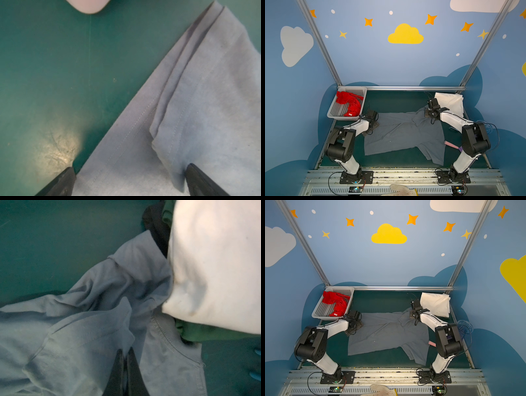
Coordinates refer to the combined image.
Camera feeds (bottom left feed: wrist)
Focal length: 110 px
Does point (136, 274) or point (220, 273) sit farther from the camera?
A) point (220, 273) B) point (136, 274)
Answer: B
How far off is point (224, 277) from whoever took this picture?
A) 24.0 cm B) 11.5 cm
Answer: B
I need the actual distance from point (65, 232) to point (213, 295), not the on-screen one.
A) 122.2 cm B) 23.8 cm C) 41.1 cm D) 70.9 cm
Answer: B
Of point (213, 295) and point (122, 215), which has the smaller depth?
A) point (122, 215) B) point (213, 295)
Answer: B
